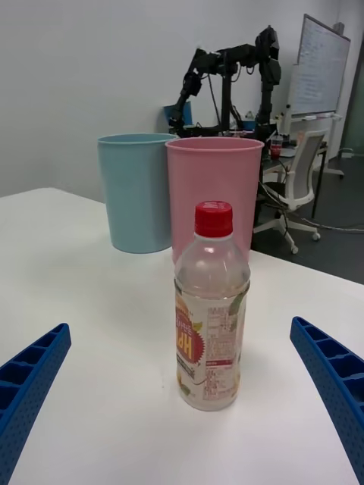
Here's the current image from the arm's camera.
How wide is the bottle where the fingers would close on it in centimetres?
6.3 cm

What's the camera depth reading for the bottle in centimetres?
24.8 cm

